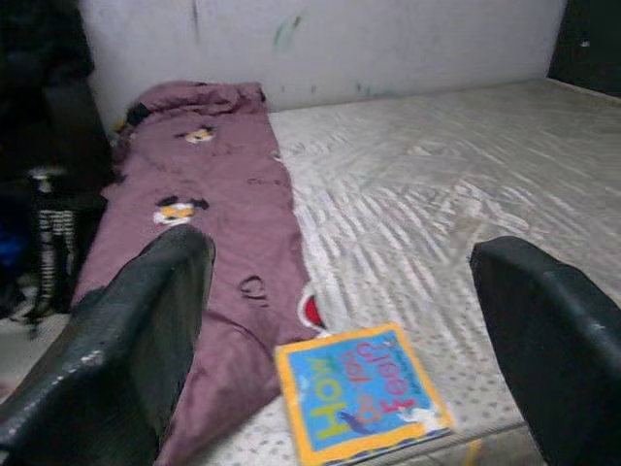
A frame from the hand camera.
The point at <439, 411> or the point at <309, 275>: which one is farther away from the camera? the point at <309, 275>
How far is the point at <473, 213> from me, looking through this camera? 33.1 inches
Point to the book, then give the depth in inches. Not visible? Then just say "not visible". <361, 391>, 19.5 inches
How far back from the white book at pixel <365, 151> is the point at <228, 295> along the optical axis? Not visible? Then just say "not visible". not visible
